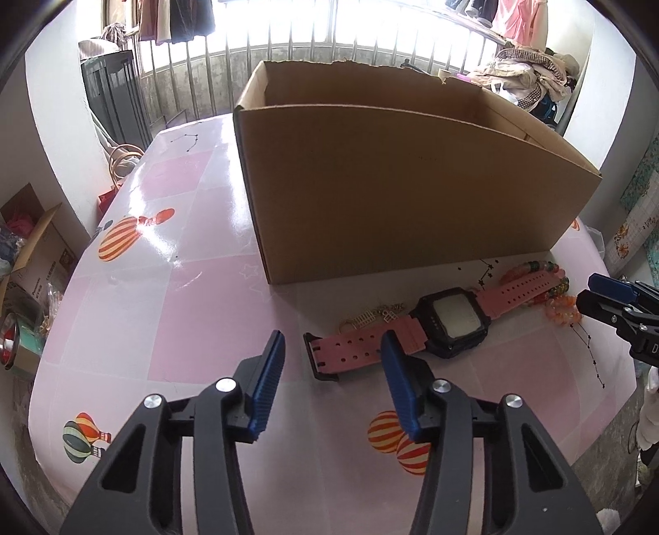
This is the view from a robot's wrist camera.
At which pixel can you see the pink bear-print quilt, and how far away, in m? The camera can't see the pink bear-print quilt from here.
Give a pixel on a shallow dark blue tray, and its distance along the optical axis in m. This photo doesn't show any shallow dark blue tray.
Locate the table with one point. 185,296
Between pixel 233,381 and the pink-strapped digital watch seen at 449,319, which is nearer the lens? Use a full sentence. Of the pink-strapped digital watch seen at 449,319 and pixel 233,381, nearest the camera position is pixel 233,381.
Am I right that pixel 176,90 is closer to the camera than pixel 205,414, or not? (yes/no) no
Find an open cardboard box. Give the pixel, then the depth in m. 391,189, 0.113 m
